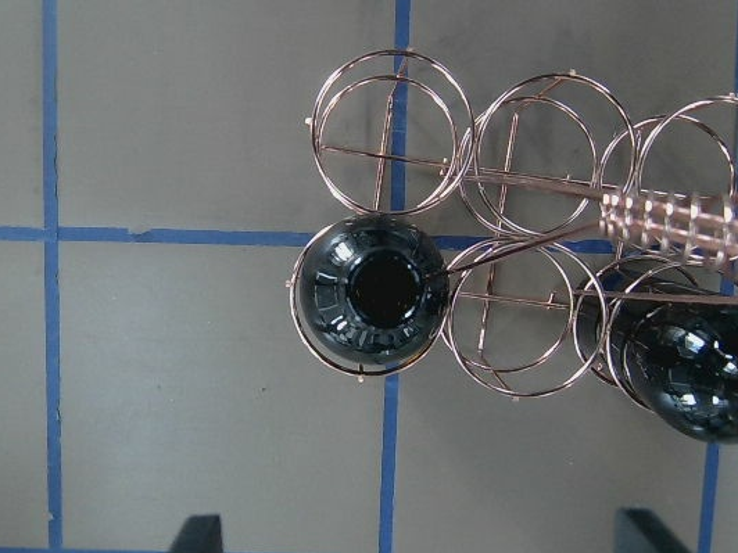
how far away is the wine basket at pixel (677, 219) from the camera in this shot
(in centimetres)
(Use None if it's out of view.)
Roughly 13.6 cm.
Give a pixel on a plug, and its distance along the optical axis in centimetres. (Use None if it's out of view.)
None
